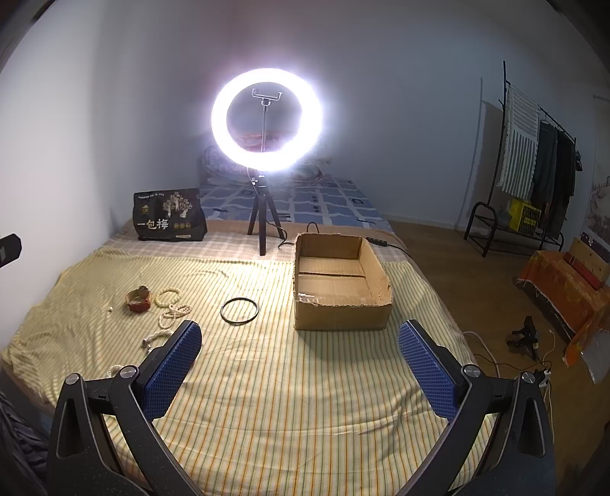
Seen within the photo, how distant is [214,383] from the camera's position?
274 millimetres

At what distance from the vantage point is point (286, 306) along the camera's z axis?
0.429 metres

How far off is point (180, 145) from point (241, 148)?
2.445 ft

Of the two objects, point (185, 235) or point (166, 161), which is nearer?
point (185, 235)

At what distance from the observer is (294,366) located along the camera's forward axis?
0.315 m

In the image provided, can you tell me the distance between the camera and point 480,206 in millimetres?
1590

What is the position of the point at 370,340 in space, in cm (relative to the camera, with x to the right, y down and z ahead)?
(11.8, 14.6, 36.3)

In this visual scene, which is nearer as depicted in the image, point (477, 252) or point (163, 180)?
point (163, 180)

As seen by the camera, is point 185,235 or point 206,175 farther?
point 206,175

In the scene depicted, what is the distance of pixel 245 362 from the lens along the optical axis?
314 millimetres

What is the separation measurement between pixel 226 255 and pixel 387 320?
41.3 centimetres

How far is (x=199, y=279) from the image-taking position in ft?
1.574

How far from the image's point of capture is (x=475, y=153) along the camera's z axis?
154.0 centimetres

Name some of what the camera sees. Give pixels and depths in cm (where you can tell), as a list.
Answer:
- black snack bag [170,216]: 60.6 cm
- open cardboard box [343,315]: 35.5 cm
- lit ring light [267,120]

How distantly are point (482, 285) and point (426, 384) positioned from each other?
1.487 m

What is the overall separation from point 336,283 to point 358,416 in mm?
292

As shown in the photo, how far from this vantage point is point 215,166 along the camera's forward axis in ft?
4.071

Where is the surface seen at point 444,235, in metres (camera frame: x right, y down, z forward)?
(1.241, -0.155, 1.742)
